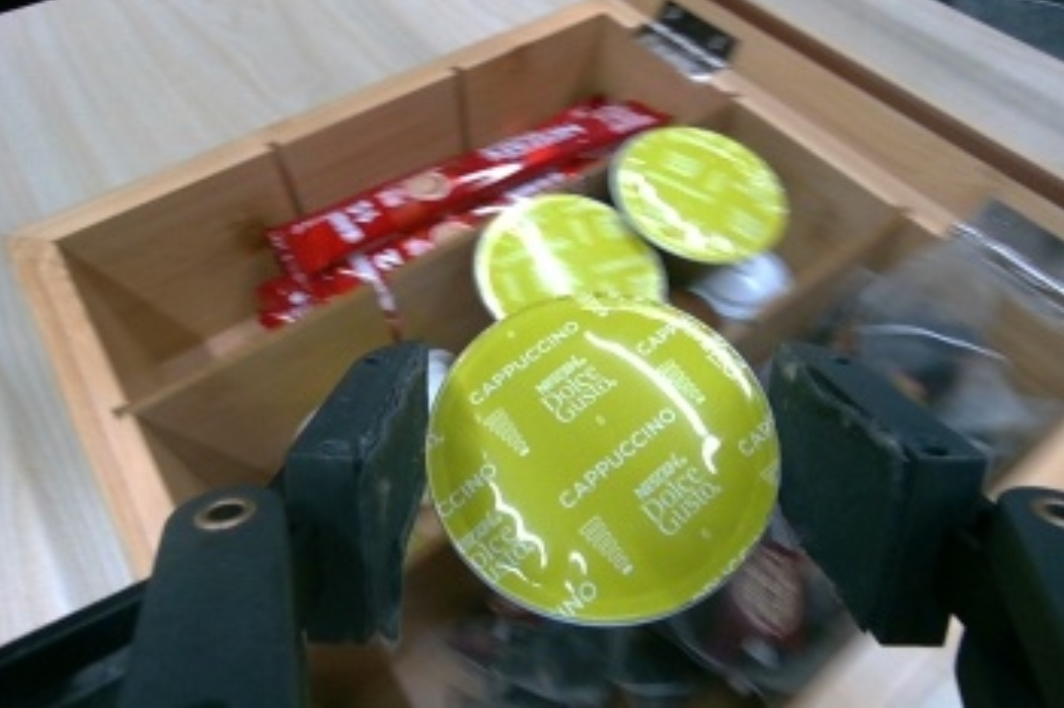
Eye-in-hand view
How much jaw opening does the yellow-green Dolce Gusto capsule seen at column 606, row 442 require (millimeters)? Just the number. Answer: 47
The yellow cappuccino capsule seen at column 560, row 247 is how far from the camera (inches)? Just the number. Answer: 7.4
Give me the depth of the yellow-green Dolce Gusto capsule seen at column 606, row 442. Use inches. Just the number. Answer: 3.5
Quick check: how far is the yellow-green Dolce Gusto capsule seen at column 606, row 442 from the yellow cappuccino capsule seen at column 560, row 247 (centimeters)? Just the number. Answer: 10.7
